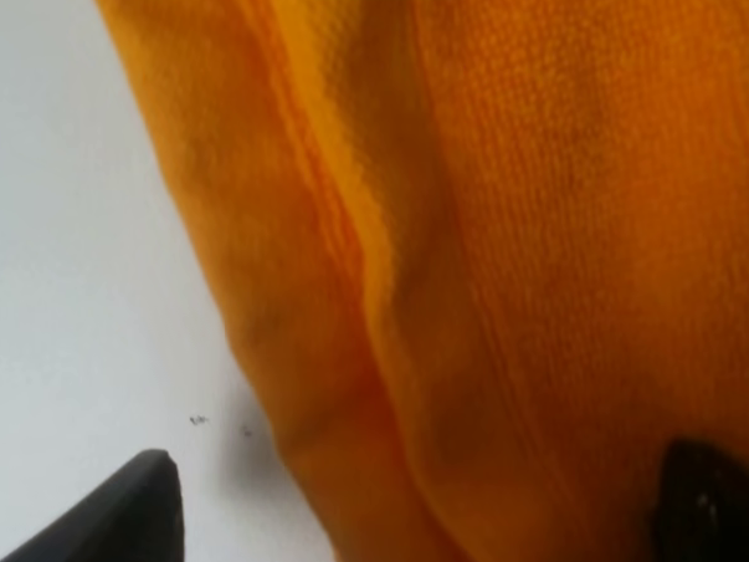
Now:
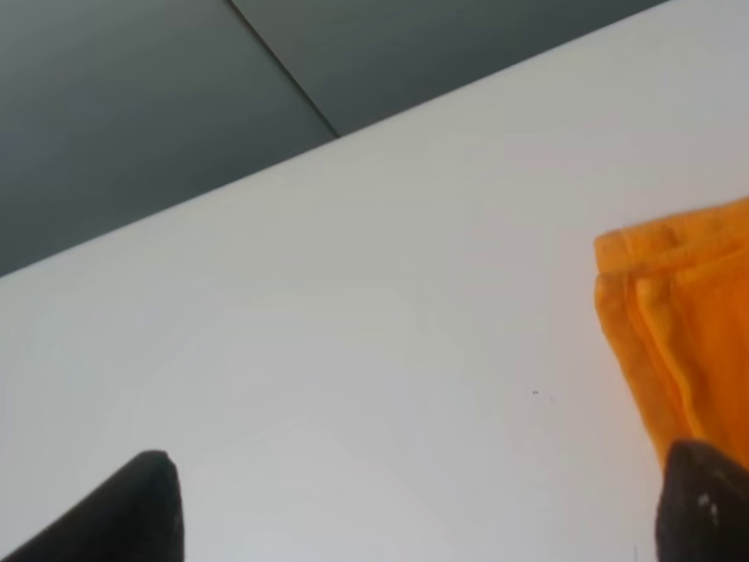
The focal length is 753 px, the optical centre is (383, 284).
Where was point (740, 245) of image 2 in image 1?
out of view
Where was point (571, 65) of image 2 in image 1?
out of view
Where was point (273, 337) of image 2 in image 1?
out of view
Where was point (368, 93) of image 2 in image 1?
out of view
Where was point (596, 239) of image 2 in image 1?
out of view
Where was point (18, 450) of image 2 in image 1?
out of view
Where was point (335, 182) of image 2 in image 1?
out of view
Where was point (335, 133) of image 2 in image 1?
out of view
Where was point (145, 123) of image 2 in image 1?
out of view
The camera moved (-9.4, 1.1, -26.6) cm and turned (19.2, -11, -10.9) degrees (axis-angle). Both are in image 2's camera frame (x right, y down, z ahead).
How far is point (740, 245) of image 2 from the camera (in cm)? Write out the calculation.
Match in image 1: out of view, so can't triangulate
Depth by eye ≈ 37.0 cm
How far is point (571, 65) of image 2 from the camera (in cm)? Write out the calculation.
Match in image 1: out of view, so can't triangulate
Depth by eye ≈ 44.3 cm
